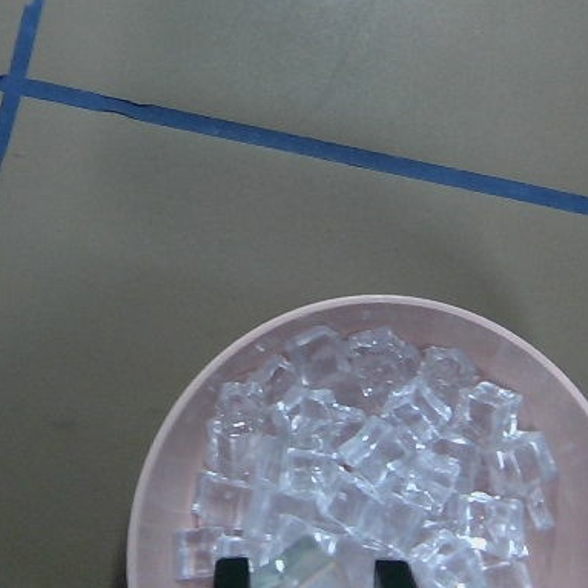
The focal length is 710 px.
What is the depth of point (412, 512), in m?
0.316
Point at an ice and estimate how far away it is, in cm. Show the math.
Position in the image: (194, 542)
Edges: (175, 553), (214, 553)
Size in the image = 214 - 175 = 39 px
Real size ≈ 1.8 cm
Distance = focal length · real size / size in the image = 710 · 1.8 / 39 = 32.8 cm
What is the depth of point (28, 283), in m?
0.380
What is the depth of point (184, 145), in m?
0.390
